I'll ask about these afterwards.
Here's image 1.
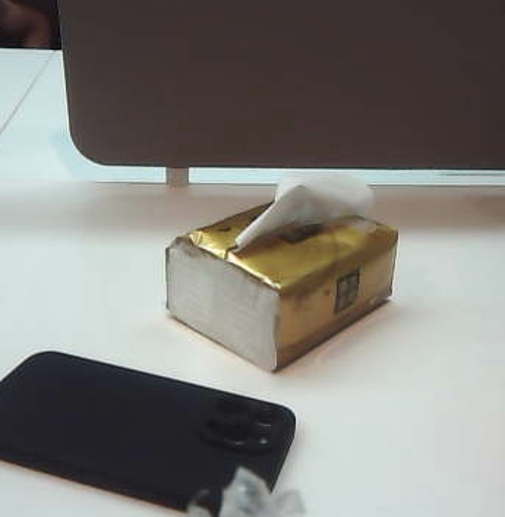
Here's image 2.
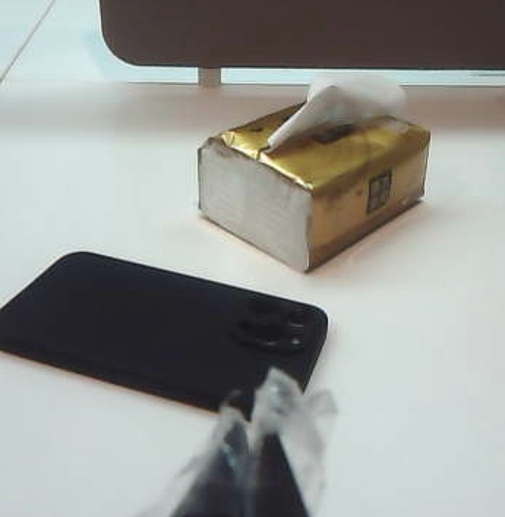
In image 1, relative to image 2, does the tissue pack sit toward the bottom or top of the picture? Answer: bottom
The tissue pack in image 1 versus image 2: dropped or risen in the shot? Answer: dropped
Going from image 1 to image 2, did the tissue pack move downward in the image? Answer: no
